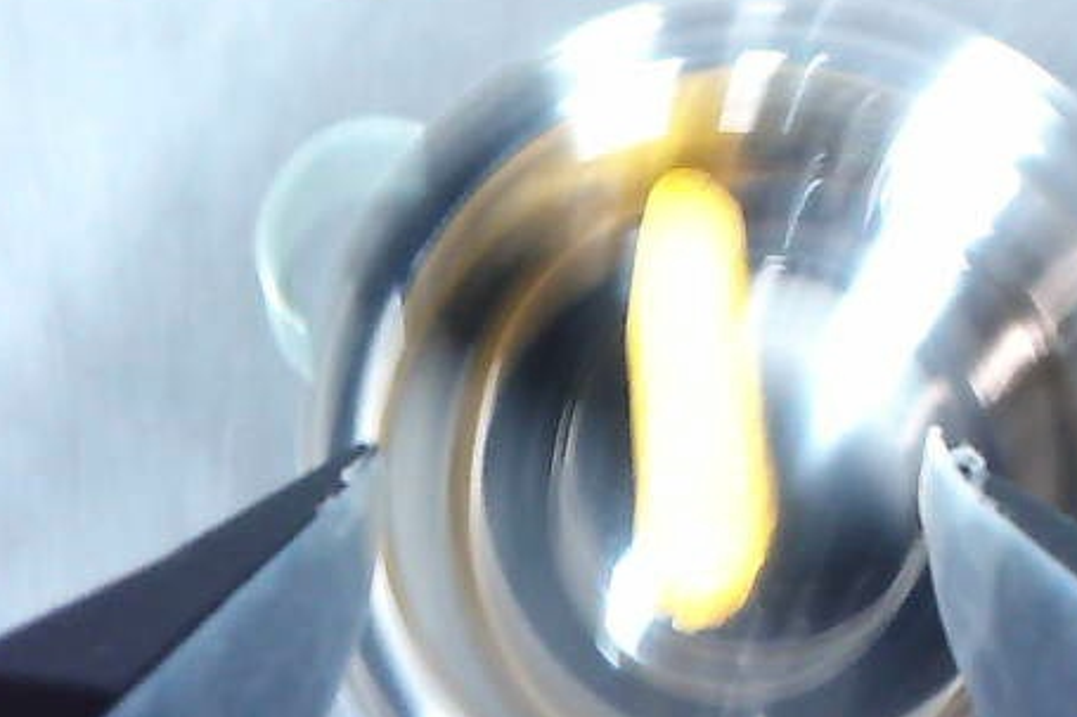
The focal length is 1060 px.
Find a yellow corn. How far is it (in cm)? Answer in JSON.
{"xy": [697, 401], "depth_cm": 32.7}
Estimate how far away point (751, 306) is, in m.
0.37
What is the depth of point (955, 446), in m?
0.36
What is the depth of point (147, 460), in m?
0.44
